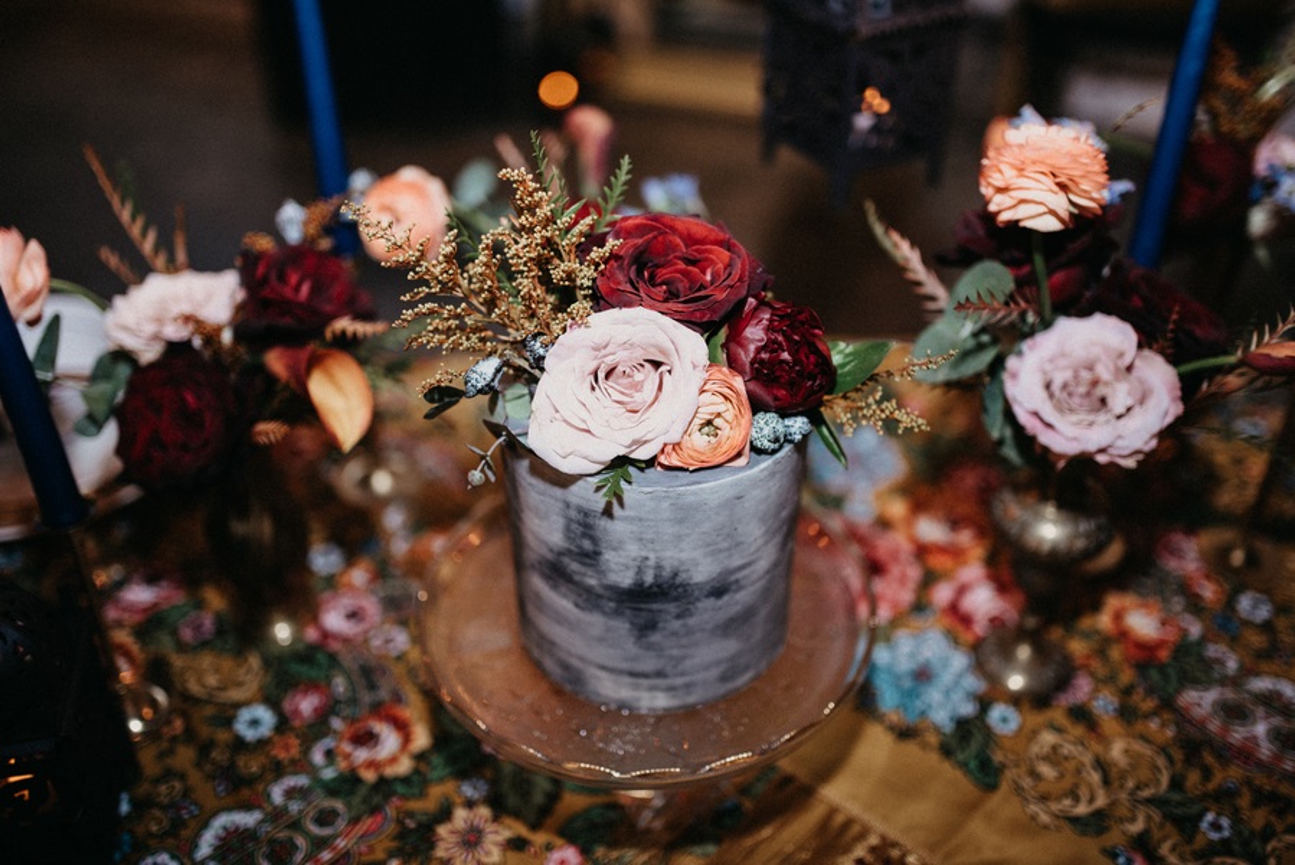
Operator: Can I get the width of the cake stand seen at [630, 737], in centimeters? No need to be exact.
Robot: 25 centimetres, roughly.
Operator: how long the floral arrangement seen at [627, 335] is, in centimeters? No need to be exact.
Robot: I'd say 31 centimetres.
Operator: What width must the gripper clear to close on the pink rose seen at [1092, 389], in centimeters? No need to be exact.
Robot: Somewhere near 10 centimetres.
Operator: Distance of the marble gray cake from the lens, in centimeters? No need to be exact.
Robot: The marble gray cake sits about 84 centimetres away.
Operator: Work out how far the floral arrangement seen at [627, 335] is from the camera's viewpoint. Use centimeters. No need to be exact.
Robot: I'd estimate 79 centimetres.
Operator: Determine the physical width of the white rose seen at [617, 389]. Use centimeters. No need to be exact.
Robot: Looks like 10 centimetres.
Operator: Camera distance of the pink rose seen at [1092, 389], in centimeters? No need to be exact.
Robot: Estimated at 90 centimetres.
